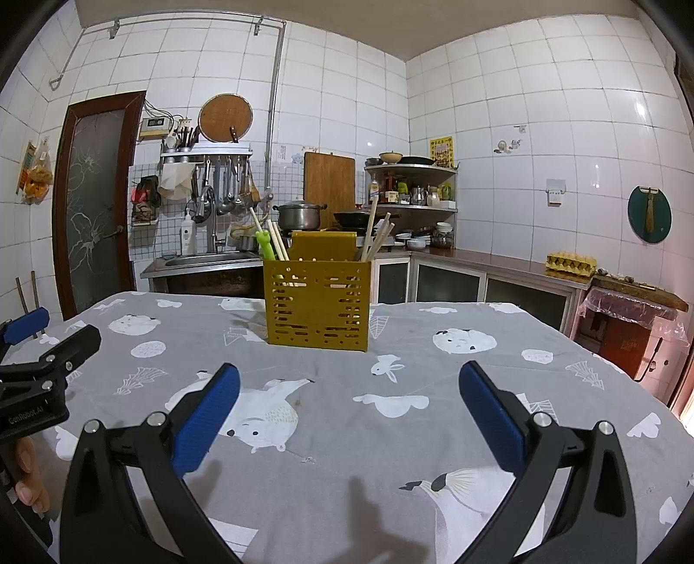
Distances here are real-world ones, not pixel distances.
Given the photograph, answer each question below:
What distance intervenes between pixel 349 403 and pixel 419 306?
33.9cm

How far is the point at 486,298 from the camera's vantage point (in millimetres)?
1275

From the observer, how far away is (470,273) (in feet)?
4.351

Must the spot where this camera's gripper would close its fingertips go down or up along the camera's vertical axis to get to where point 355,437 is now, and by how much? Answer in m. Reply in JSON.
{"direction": "down", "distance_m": 0.099}

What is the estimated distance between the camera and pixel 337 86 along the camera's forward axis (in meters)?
1.733

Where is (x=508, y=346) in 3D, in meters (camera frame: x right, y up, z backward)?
(0.260, -0.101, -0.368)

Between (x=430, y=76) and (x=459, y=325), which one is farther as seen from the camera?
(x=430, y=76)

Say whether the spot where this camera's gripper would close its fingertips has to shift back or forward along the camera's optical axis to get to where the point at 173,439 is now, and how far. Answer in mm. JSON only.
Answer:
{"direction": "back", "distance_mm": 74}

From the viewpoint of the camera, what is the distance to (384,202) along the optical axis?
1.993m

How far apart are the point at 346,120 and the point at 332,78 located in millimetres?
412

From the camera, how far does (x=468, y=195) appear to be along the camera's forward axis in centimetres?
184.4

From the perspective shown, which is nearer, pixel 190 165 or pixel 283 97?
pixel 190 165

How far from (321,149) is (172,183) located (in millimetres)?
1094

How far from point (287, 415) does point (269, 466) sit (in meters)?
0.067

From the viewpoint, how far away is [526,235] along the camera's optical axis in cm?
149.1

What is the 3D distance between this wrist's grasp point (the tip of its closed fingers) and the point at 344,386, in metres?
0.178

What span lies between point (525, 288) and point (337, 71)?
6.919ft

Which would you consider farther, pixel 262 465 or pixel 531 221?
pixel 531 221

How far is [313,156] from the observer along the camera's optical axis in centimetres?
175.8

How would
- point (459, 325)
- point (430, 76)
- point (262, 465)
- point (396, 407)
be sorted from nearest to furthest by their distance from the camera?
1. point (262, 465)
2. point (396, 407)
3. point (459, 325)
4. point (430, 76)

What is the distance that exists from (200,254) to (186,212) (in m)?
0.291

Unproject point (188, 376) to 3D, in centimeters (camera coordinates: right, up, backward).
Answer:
(-19.9, -11.5, -27.6)

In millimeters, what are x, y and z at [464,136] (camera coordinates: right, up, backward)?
(929, 1176, -1745)

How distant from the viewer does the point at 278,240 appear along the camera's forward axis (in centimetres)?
43.0

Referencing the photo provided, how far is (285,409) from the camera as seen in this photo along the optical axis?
0.795 ft

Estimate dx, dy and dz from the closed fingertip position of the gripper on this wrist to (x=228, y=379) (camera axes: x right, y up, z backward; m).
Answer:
(-0.048, -0.001, 0.037)

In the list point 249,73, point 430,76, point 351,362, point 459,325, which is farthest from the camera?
point 430,76
